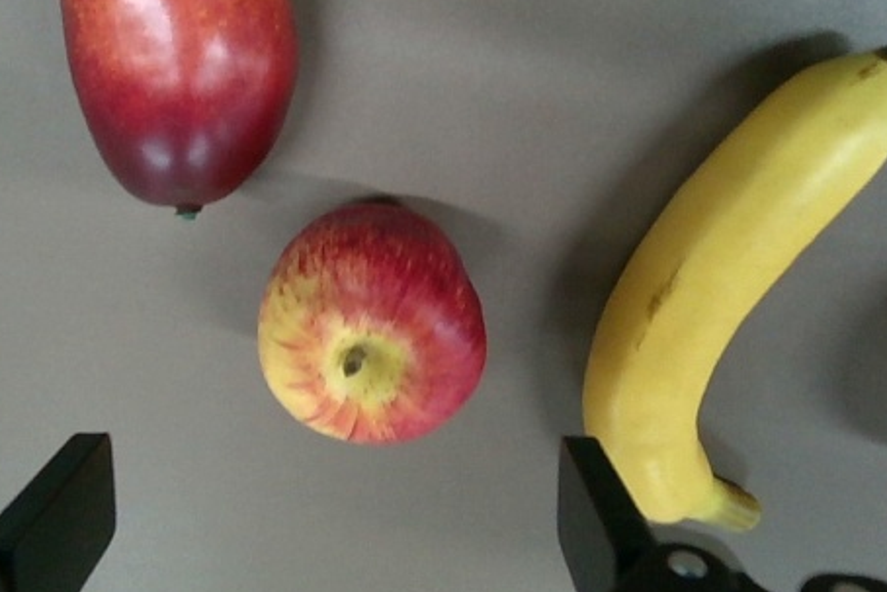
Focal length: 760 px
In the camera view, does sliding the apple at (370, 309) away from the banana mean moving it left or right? left
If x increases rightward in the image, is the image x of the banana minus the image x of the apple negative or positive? positive
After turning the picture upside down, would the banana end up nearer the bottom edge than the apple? yes
